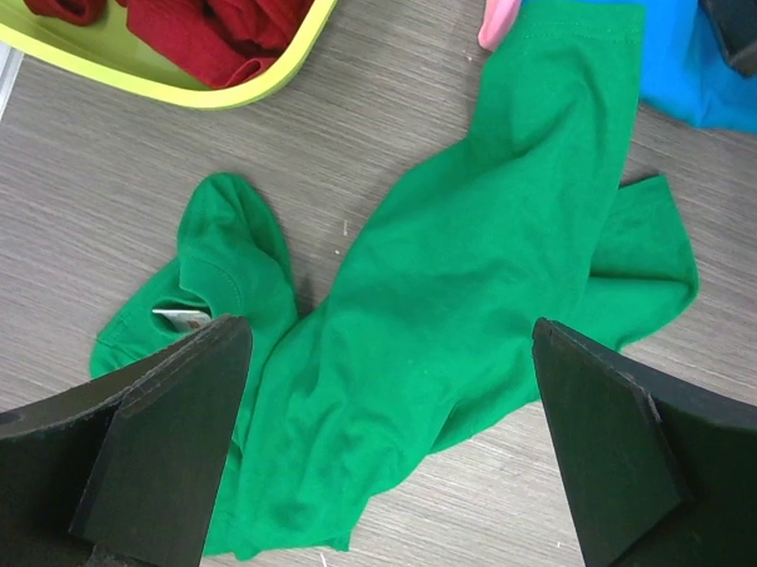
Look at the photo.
If you cut the picture in two and binned the half with the part of the blue t-shirt at x=688, y=81, which half, right or left, did you bin? -> Right
If every pixel's x were replaced by width minus x, which side would the cloth at x=513, y=229 land on, right or left? -> Left
